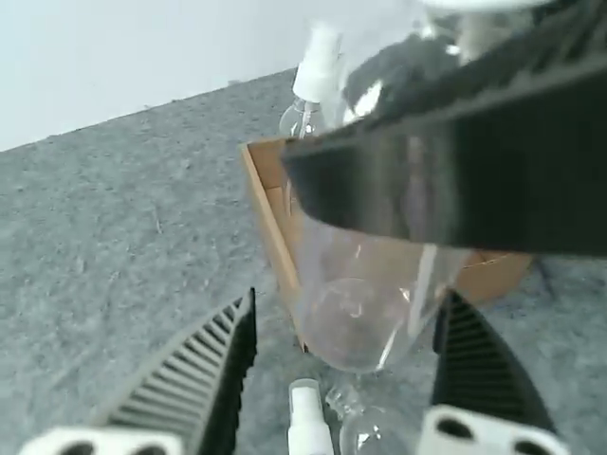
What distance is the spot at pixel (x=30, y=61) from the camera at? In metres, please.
~0.453 m
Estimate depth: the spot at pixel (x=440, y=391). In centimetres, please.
~8.7 cm
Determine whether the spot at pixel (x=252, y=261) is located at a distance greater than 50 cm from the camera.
No
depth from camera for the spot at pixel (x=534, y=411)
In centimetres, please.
~8.0 cm
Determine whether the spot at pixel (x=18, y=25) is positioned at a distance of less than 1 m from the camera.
Yes
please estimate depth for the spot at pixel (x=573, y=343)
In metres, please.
~0.301 m
